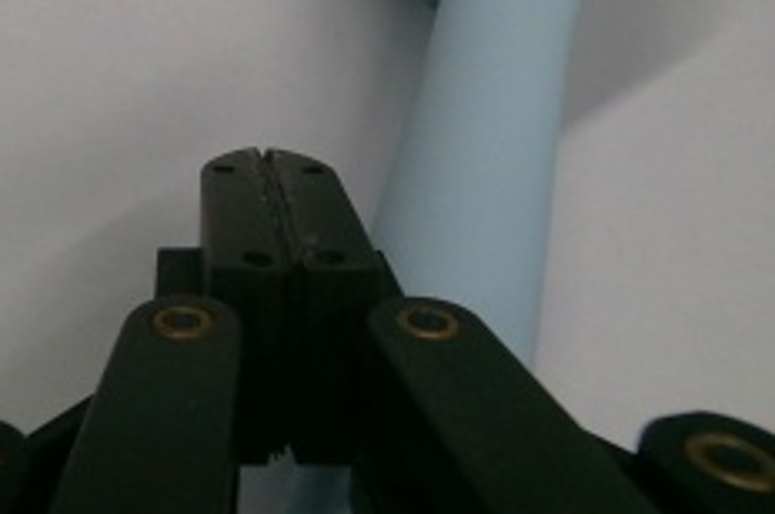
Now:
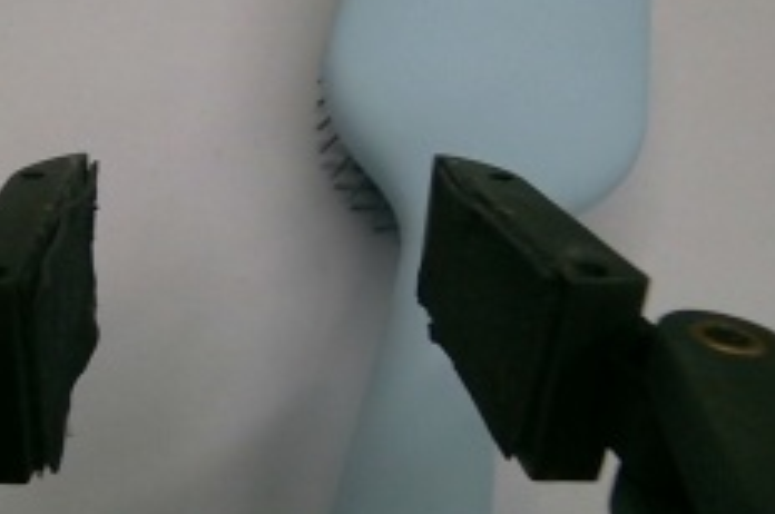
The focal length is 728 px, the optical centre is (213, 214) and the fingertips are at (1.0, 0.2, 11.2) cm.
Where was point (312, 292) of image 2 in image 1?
[325, 60]
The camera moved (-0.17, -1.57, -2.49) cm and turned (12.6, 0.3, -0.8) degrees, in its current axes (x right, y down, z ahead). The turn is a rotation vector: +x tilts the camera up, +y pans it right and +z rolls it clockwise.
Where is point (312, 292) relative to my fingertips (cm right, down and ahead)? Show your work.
Same point in image 1: (325, 60)
Lens distortion: small
Corrected for the turn = (325, 60) rotated by (-12.6, -0.3, 0.8) degrees = (320, 224)
Parallax in y = 224 − 292 = -68 px
Pixels from centre = 224 − 214 = 10 px
Depth = (focal length × move down − pixels from centre × move ahead) / parallax = (728 × (-1.57) − 10 × (-2.49)) / (-68) = (-1142.96 − (-24.9)) / (-68) = -1118.06 / (-68) = 16.4 cm
Right of the camera = (x − centre x) × depth / focal length = (312 − 213) × 16.4 / 728 = 2.2 cm
Down from the camera = (y − centre y) × depth / focal length = (292 − 214) × 16.4 / 728 = 1.8 cm
Offset = (right, down, depth) − fingertips = (2.2, 1.8, 16.4) − (1.0, 0.2, 11.2) = (1.2, 1.6, 5.2) cm
Between the fingers? no
